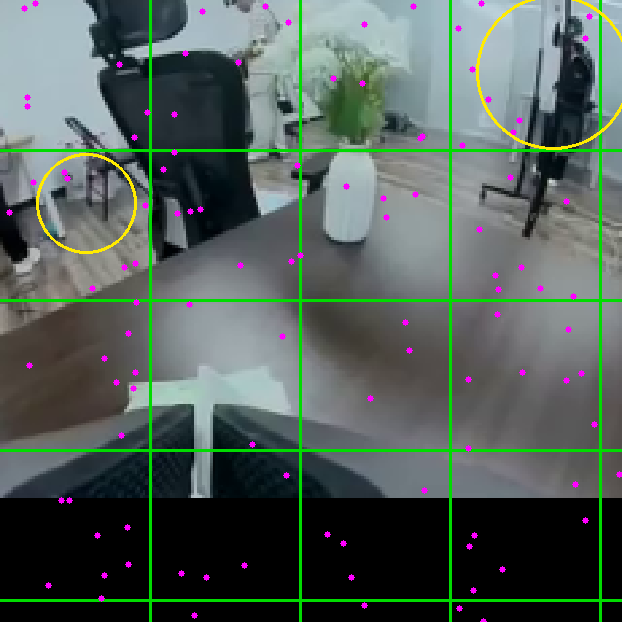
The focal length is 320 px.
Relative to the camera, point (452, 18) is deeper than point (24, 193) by 1.71 m.
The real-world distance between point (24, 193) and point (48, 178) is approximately 0.27 m.
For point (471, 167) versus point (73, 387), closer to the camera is point (73, 387).
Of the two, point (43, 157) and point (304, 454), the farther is point (43, 157).
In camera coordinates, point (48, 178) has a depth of 2.21 m.
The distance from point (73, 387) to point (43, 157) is 3.01 m.
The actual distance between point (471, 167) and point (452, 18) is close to 2.22 m.
